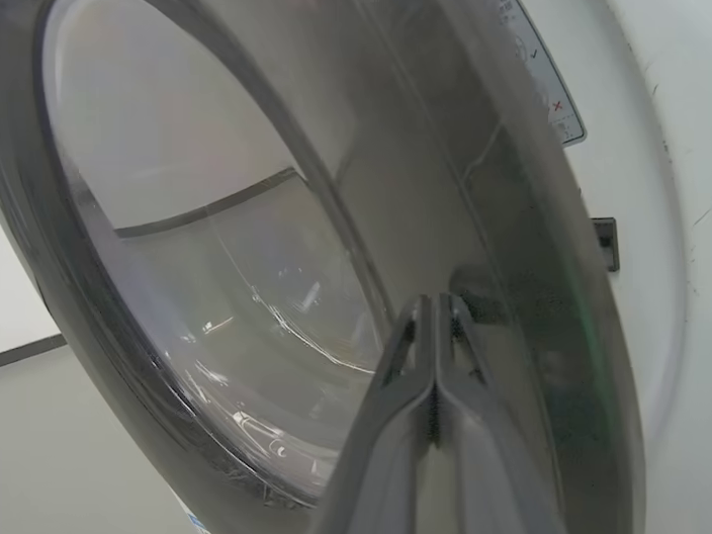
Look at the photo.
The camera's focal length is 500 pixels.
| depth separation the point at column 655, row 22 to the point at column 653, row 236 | 3.5 centimeters |
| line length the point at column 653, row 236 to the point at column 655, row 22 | 6.9 centimeters |
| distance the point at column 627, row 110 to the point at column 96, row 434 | 113.3 centimeters |
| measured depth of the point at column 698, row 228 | 14.2 centimeters |
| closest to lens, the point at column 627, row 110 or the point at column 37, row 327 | the point at column 627, row 110 |
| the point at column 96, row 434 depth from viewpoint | 104.2 centimeters |
